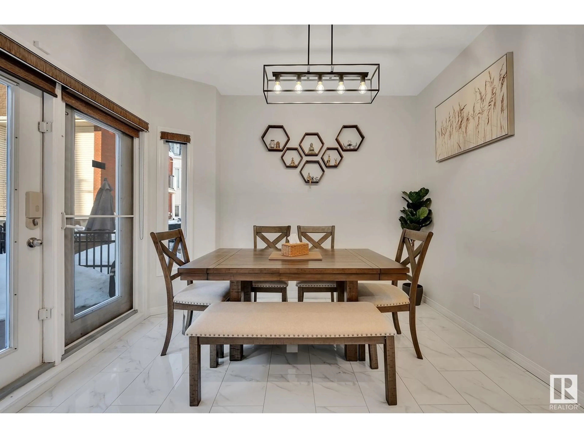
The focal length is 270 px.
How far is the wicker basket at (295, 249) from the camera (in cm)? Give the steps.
Opposite edges: (280, 250), (309, 248)
Physical span ~ 21.9 cm
Span in the image = sqrt((309 - 280)**2 + (250 - 248)**2) = 29 px
Distance from the camera = focal length * physical span / span in the image = 270 * 21.9 / 29 = 203.9 cm
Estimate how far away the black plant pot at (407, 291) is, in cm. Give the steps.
Opposite edges: (418, 284), (417, 305)
Physical span ~ 25.5 cm
Span in the image = sqrt((418 - 417)**2 + (305 - 284)**2) = 21 px
Distance from the camera = focal length * physical span / span in the image = 270 * 25.5 / 21 = 327.9 cm
